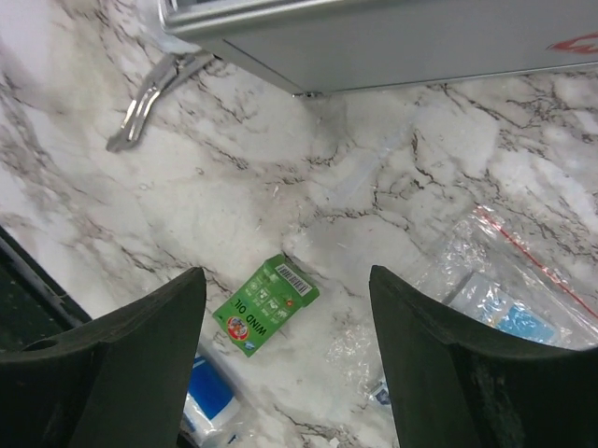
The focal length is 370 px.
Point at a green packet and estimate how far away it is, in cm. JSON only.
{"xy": [278, 289], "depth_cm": 20.2}
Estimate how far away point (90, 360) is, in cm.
6.8
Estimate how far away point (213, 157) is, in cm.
22.4
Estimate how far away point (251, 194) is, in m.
0.221
